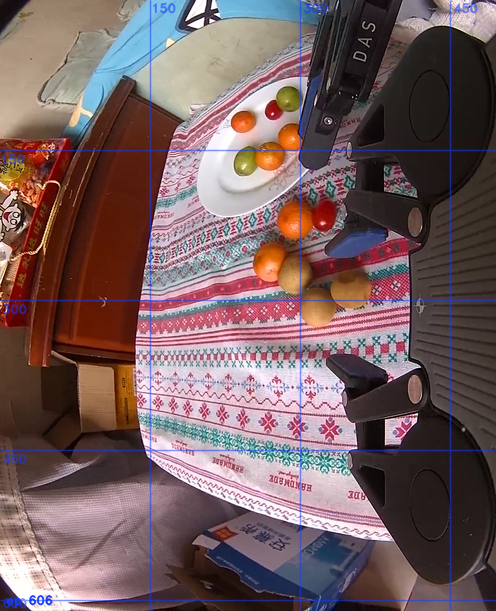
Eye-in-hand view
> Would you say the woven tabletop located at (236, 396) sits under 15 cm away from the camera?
no
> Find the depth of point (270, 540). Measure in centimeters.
35.5 cm
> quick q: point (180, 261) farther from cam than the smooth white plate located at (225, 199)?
yes
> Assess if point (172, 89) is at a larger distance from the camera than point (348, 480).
yes
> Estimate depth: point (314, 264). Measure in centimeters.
22.9 cm
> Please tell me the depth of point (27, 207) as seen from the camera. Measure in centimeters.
38.6 cm
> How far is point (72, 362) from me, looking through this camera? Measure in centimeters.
43.4 cm
